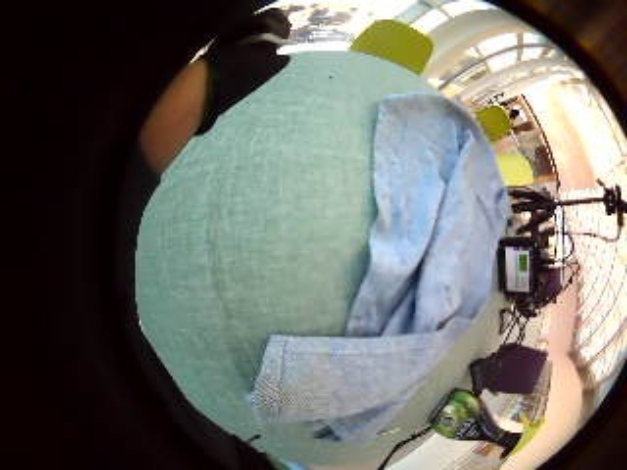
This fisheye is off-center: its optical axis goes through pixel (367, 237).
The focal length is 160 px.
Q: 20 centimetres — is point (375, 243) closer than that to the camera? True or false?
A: True
